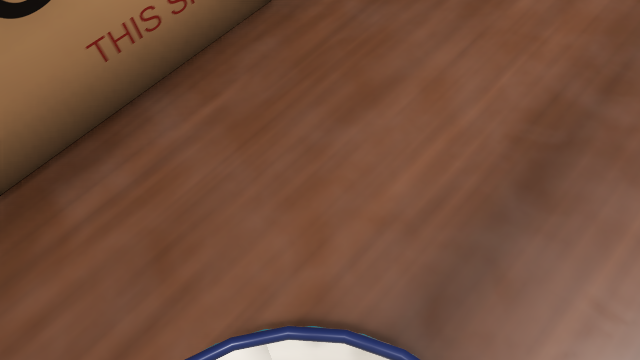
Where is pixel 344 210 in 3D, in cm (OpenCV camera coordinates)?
(1.2, 1.5, 23.6)

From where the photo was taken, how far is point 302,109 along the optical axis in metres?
0.277

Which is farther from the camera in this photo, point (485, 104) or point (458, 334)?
point (485, 104)

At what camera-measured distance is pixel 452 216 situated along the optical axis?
0.228m

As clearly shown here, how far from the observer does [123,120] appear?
28.7 centimetres

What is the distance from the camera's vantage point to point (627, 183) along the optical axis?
228 mm

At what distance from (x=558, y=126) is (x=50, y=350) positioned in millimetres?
268

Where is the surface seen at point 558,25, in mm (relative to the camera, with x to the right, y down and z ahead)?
(146, -94, 293)

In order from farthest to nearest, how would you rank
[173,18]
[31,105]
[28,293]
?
1. [173,18]
2. [31,105]
3. [28,293]

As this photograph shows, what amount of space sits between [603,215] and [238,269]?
17.0 centimetres

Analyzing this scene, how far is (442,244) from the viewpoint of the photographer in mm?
220

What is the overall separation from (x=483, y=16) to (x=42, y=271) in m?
0.291

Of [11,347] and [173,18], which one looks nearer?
[11,347]

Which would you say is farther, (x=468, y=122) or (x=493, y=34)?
(x=493, y=34)

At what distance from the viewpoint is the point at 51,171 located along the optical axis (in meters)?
0.270

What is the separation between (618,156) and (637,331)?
8.8 centimetres

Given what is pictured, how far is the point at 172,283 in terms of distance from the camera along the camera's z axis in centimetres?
22.4

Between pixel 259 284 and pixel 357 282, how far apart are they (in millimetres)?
45

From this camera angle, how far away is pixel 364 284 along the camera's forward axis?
0.214 metres

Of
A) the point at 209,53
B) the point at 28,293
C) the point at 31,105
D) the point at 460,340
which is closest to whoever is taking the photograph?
the point at 460,340

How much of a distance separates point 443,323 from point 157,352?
0.123 meters

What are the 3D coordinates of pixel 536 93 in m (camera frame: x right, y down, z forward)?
(0.120, -0.048, 0.265)

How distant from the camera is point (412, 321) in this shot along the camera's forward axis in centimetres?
20.2
